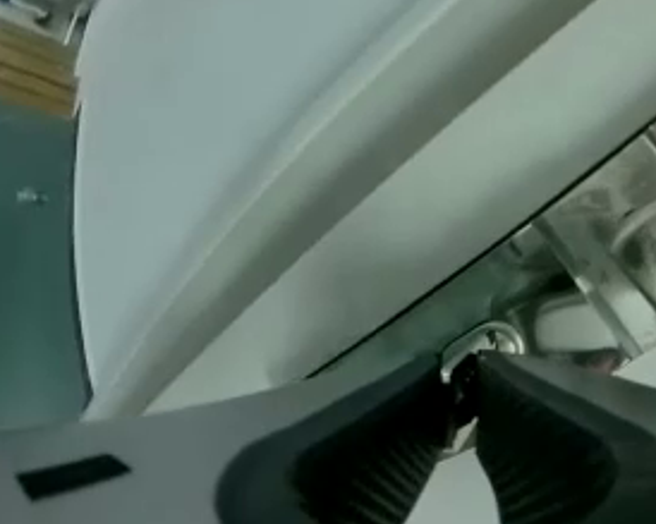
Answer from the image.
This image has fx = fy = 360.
1. As seen in the photo, which lies farther from the camera: the spot at pixel [180, 147] or the spot at pixel [482, 175]?
the spot at pixel [180, 147]
2. As seen in the photo, which lies farther from the camera: the spot at pixel [405, 245] or the spot at pixel [209, 305]?
the spot at pixel [209, 305]
3. As seen in the photo, which lies farther from the camera: the spot at pixel [463, 65] or the spot at pixel [614, 22]?
the spot at pixel [463, 65]
4. What's the z-distance of the spot at pixel [401, 259] from the camera in millimetres? No need to be exact.
about 198 mm
